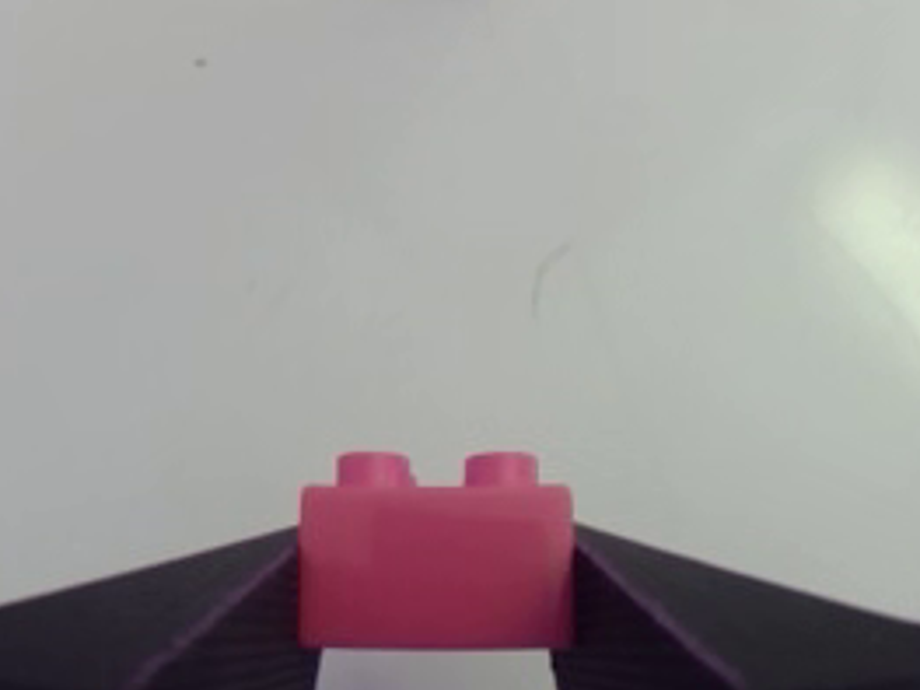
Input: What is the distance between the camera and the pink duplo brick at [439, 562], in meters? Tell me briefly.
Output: 0.089 m from the camera.
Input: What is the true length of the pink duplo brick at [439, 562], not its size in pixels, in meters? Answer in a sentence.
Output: It measures roughly 0.031 m.
